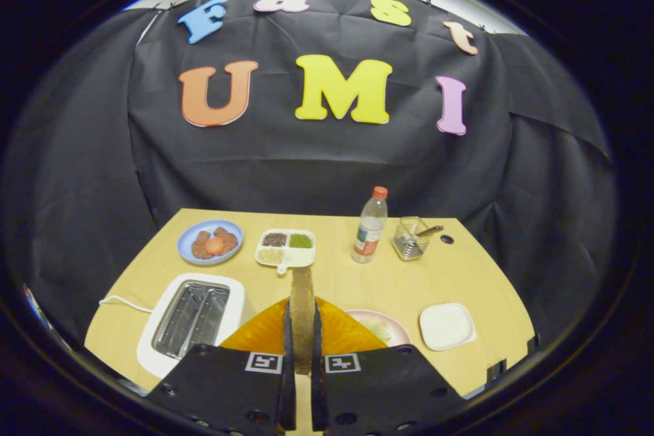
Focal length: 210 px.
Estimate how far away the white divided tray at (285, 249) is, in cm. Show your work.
Physical span: about 16.3 cm
Opposite edges: (256, 252), (315, 252)
Span in the image = 315 - 256 = 59 px
Depth = focal length * physical span / span in the image = 210 * 16.3 / 59 = 58.0 cm
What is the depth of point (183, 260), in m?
0.479
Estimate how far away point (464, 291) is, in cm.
40.3
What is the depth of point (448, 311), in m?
0.346
